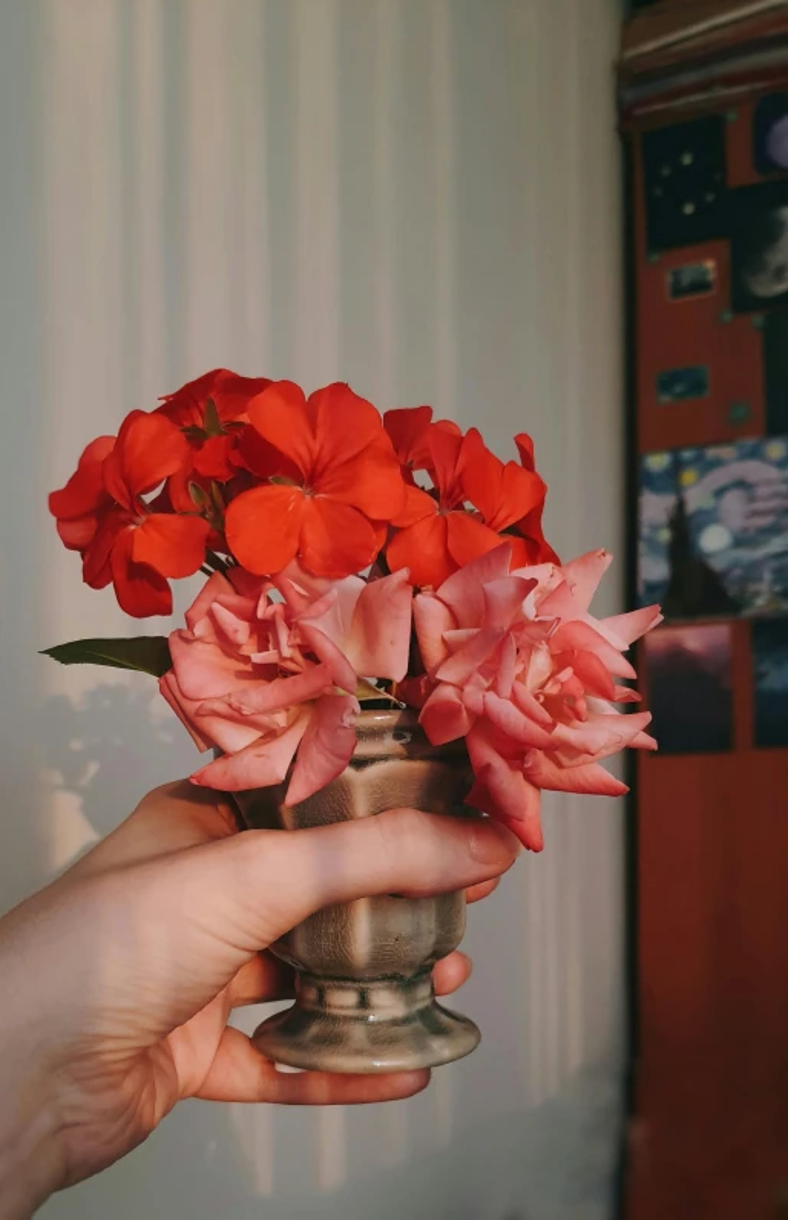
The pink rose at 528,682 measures 7.0 centimetres across.
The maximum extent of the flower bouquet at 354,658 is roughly 16.7 centimetres.
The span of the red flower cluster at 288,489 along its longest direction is 11.6 centimetres.
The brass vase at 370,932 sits 38.9 centimetres from the camera.
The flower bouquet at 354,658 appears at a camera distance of 36.9 centimetres.
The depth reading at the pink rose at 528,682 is 36.8 centimetres.
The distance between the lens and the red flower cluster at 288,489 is 36.8 centimetres.
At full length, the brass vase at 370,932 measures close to 8.9 centimetres.
